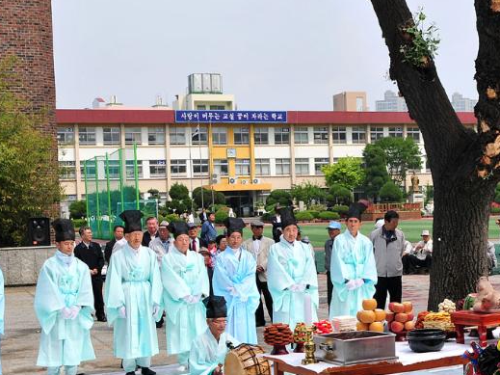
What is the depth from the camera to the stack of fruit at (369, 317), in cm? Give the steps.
Opposite edges: (371, 298), (371, 331)
True span across the line of sight ~ 27.9 cm
Span in pixels = 331 - 298 = 33 px
Focal length ~ 940 px
Depth = focal length * true span / span in pixels = 940 * 27.9 / 33 = 794.7 cm
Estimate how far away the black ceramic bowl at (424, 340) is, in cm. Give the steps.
Opposite edges: (406, 339), (447, 339)
True span across the line of sight ~ 31.2 cm
Span in pixels = 447 - 406 = 41 px
Depth = focal length * true span / span in pixels = 940 * 31.2 / 41 = 715.3 cm
